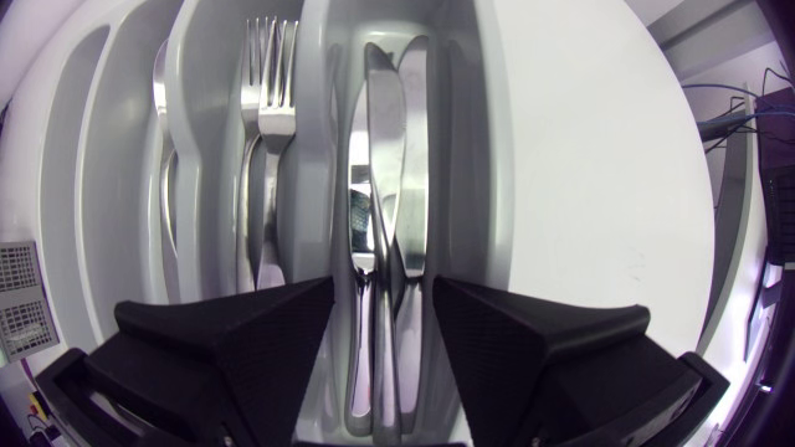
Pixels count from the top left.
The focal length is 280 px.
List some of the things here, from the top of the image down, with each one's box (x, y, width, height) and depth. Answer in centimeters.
1. silver fork: [256, 17, 42, 272]; 12.5 cm
2. silver fork: [236, 17, 26, 276]; 12.1 cm
3. silver table knife: [395, 36, 34, 397]; 12.7 cm
4. silver table knife: [365, 43, 41, 402]; 12.6 cm
5. silver table knife: [345, 83, 30, 353]; 12.4 cm

